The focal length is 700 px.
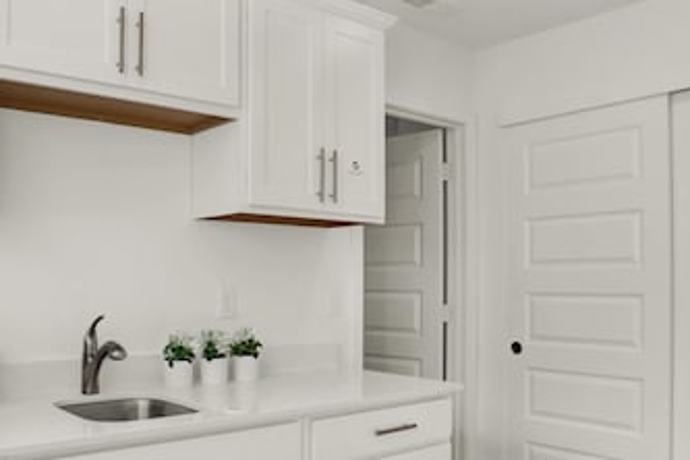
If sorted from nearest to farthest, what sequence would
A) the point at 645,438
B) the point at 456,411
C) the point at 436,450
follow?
the point at 436,450 < the point at 645,438 < the point at 456,411

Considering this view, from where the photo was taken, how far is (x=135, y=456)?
1647mm

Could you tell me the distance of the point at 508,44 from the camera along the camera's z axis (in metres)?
3.83

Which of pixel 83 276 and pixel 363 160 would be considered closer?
pixel 83 276

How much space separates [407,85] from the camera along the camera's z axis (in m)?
3.54

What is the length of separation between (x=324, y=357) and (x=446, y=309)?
101 centimetres

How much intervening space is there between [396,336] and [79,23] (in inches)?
102

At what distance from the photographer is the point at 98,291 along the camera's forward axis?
2.31 m

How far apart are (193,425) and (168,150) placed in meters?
1.15

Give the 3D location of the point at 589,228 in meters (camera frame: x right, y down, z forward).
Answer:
(1.12, 0.01, 3.45)

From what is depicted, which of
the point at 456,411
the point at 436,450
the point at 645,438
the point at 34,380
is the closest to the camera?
the point at 34,380

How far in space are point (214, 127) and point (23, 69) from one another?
2.47 ft

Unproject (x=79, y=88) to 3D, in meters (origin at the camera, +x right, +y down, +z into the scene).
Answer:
(-0.77, -0.41, 1.98)

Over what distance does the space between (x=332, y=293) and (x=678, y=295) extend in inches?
57.4

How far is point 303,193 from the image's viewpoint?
2.52 m

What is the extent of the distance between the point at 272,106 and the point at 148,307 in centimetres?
84

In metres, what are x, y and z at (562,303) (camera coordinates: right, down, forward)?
(1.03, 0.36, 3.52)

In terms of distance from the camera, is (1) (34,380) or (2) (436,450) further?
(2) (436,450)

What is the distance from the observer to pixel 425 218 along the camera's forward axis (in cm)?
393

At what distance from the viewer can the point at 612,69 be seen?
3.43 meters

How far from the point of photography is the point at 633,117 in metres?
3.35

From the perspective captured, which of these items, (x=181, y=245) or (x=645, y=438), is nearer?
(x=181, y=245)

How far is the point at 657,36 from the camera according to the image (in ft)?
10.8
